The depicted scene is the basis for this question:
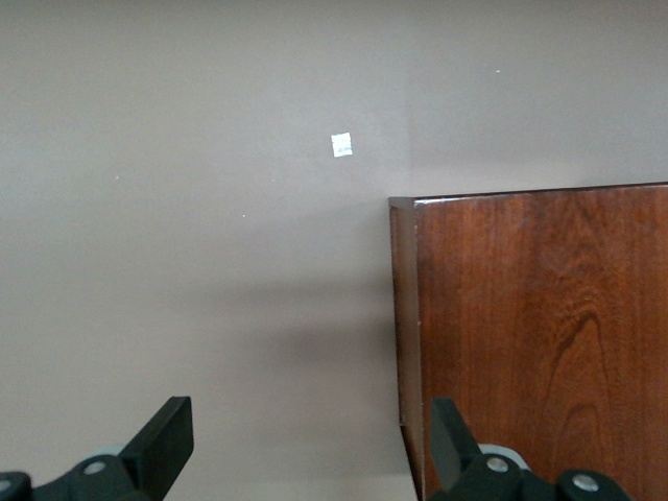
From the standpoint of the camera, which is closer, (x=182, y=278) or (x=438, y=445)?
(x=438, y=445)

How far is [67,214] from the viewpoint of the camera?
565mm

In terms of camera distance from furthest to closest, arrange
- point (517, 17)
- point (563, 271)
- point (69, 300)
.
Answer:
point (69, 300) > point (517, 17) > point (563, 271)

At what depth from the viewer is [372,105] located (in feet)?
1.783

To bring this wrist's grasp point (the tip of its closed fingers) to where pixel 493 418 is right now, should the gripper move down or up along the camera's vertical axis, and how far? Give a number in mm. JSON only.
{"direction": "down", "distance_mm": 91}

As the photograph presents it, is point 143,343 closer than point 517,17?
No

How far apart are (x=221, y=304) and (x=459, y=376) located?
0.349 meters

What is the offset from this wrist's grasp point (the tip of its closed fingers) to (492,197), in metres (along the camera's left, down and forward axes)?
(-0.145, -0.112, 0.187)

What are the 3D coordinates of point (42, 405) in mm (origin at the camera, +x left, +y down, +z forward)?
(441, 225, 599)

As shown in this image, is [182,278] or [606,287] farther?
[182,278]

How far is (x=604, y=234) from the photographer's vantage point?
355 millimetres

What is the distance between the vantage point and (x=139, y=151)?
1.817ft

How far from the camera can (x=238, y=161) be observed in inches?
21.82

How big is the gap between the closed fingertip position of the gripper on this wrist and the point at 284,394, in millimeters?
457

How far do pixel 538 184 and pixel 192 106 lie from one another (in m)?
0.484

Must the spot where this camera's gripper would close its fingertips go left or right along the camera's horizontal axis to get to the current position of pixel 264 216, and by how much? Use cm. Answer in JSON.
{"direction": "left", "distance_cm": 9.1}

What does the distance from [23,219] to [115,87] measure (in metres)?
0.229

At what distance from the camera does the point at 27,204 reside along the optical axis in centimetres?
56.3

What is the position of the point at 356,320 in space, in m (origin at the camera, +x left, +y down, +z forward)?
(-0.027, 0.094, 0.579)

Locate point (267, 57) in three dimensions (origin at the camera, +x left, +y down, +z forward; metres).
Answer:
(0.093, -0.263, 0.537)

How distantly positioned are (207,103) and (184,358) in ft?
1.186

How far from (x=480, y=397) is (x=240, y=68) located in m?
0.493

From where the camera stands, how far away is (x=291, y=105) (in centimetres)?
54.5

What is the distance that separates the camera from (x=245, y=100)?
21.43 inches

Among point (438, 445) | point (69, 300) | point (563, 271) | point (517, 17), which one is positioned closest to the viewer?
point (438, 445)

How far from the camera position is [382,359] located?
0.586 metres

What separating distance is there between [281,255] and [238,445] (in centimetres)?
29.5
